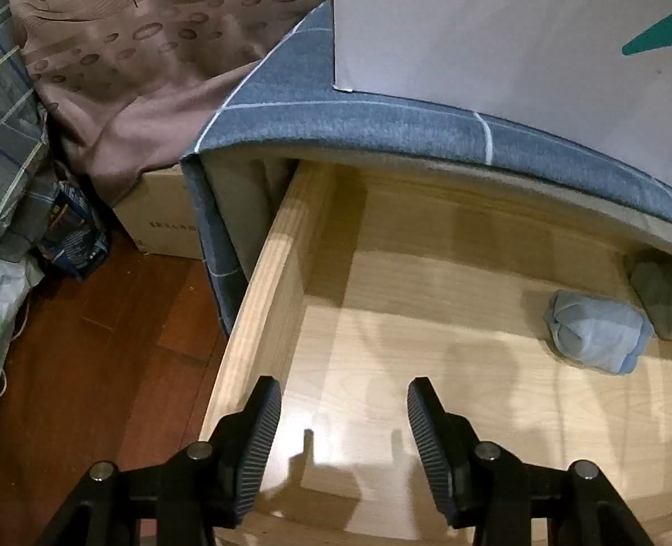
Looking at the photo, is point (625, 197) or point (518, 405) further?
point (518, 405)

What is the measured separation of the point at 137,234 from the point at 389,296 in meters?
0.578

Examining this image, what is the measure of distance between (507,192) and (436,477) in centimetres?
12.0

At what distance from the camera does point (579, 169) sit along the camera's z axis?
126mm

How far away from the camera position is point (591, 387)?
21.3 cm

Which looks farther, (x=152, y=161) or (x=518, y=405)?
(x=152, y=161)

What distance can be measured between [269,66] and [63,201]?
58.7 cm

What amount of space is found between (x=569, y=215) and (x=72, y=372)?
2.585ft

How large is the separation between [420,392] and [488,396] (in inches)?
5.88

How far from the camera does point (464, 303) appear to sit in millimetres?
254

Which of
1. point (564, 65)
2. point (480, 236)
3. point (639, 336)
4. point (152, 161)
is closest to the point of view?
point (564, 65)

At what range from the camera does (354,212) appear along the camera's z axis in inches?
11.73

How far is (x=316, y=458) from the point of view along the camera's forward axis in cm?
19.5

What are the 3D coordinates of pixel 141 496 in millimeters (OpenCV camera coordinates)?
(-46, 51, 58)

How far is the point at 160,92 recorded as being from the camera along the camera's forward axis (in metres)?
0.495

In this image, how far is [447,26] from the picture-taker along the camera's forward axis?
0.120m

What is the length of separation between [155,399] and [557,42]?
26.09 inches

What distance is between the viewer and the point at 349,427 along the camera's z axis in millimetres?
206

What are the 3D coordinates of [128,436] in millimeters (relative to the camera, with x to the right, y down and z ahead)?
(-364, 279, 472)

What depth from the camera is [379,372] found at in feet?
0.741

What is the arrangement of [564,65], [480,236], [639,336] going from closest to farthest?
[564,65]
[639,336]
[480,236]

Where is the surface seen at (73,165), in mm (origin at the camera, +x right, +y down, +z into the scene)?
(-552, -234, 547)
